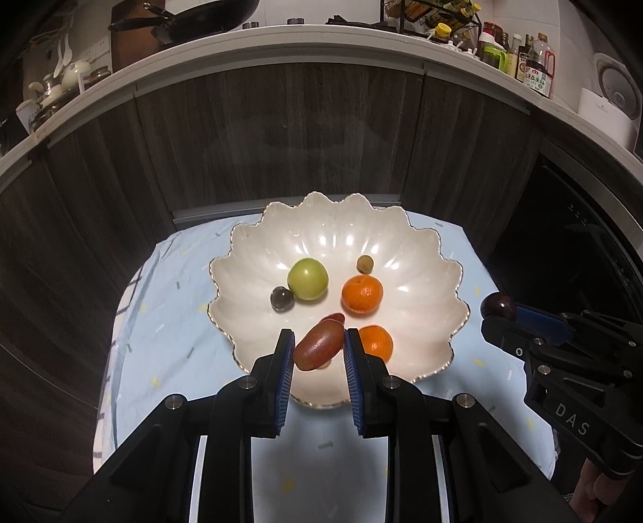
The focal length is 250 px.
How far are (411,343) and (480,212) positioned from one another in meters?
0.619

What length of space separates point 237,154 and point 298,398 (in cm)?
47.5

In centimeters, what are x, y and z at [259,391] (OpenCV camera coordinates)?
(-1.9, 3.8, 7.2)

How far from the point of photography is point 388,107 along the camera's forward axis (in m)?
0.409

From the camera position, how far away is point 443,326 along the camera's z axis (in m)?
0.238

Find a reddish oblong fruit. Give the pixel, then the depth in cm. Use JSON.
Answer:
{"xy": [320, 346], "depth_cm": 11.2}

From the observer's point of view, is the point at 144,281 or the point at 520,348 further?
the point at 144,281

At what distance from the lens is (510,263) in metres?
0.633

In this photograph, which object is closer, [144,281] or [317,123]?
[144,281]

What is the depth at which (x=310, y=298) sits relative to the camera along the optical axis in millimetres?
287

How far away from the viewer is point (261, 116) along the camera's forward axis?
404 mm

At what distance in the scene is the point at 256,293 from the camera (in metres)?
0.298

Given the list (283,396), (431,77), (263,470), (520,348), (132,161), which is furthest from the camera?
(132,161)

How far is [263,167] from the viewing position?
0.492 m

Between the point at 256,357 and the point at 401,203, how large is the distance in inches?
21.23

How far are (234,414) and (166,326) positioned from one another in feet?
0.910

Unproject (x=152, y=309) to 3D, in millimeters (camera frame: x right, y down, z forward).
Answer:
(-232, 49, 287)

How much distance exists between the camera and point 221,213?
1.788 ft
